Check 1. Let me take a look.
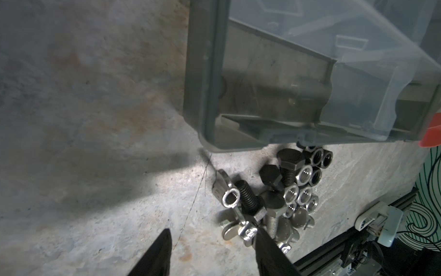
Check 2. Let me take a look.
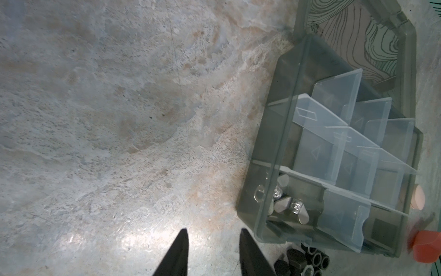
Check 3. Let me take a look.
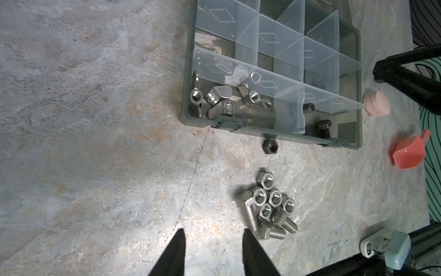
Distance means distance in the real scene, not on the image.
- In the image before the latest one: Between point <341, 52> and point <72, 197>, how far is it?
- ~380 mm.
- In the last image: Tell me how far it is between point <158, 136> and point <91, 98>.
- ~77 mm.
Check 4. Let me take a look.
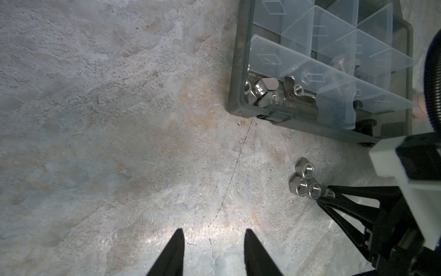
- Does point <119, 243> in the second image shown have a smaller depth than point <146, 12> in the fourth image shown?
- Yes.
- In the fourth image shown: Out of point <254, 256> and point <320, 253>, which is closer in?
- Point <254, 256>.
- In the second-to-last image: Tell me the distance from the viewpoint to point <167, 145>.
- ~197 mm.
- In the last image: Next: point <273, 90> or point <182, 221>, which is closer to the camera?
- Point <182, 221>.
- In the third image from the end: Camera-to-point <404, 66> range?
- ~337 mm.
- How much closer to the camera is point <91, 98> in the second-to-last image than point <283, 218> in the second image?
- 54 mm.
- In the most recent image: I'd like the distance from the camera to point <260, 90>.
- ~210 mm.
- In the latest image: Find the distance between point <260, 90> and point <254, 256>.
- ~178 mm.
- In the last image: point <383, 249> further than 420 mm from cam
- No.
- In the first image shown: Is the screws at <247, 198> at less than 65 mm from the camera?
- No.
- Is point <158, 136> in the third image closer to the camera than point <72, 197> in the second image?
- No.
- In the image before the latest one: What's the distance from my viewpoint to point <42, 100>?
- ~153 mm.
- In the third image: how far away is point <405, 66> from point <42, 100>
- ~395 mm.
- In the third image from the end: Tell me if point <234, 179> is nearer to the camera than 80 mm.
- No.
